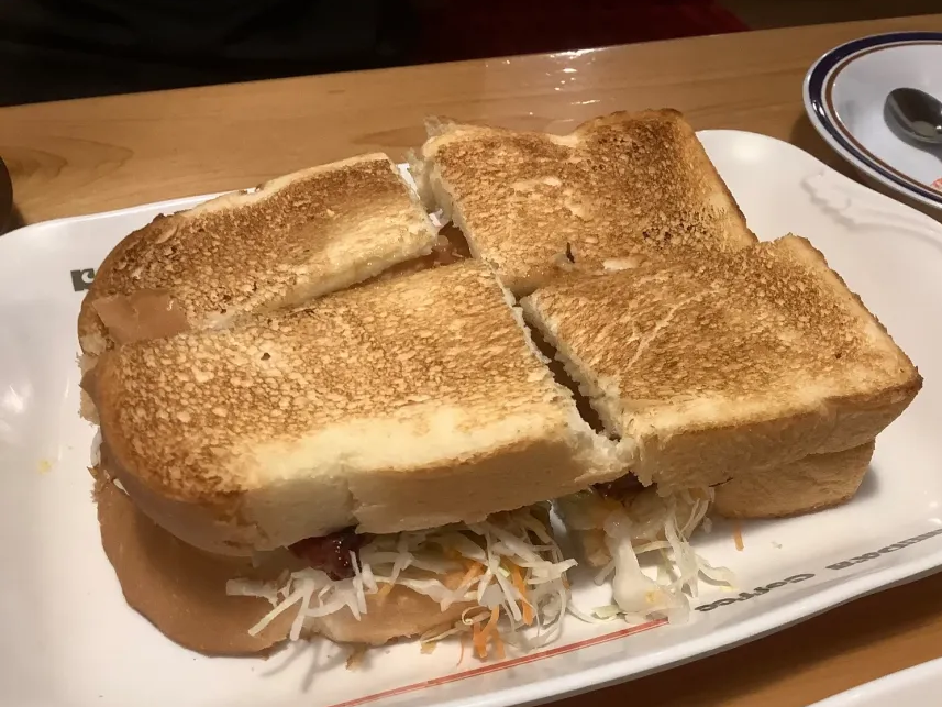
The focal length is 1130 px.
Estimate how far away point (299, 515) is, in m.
0.220
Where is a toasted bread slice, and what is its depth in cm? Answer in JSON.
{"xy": [344, 418], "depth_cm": 22.6}
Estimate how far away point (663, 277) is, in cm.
26.3
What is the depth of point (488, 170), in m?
0.289
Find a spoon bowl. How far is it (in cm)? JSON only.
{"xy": [921, 118], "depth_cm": 35.8}
